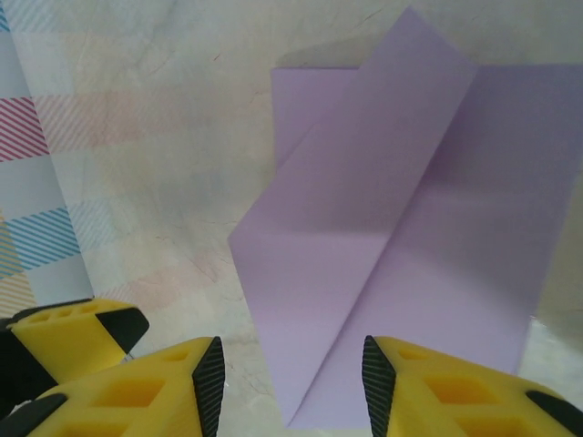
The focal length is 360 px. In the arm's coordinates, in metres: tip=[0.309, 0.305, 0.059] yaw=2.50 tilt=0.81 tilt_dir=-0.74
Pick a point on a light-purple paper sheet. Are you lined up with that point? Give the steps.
Light-purple paper sheet: pixel (405, 222)
Going straight down, the gripper lands at: (392, 283)
Gap right in the image ≈ 0.003 m
Gap up in the image ≈ 0.024 m
Image right, in the arm's axes = (cos(yaw), sin(yaw)) = (cos(2.50), sin(2.50)) = (-0.801, 0.598)
Image up, in the arm's axes = (-sin(yaw), cos(yaw)) = (-0.598, -0.801)
Move = gap right * image right + gap up * image up = 0.003 * (-0.801, 0.598) + 0.024 * (-0.598, -0.801) = (-0.017, -0.017) m
Target = tip + move = (0.309, 0.305) + (-0.017, -0.017) = (0.292, 0.288) m
Length of the move = sqrt((-0.017)^2 + (-0.017)^2) = 0.024 m
Lined up (within 0.02 m)? 0.024 >= 0.02, so no
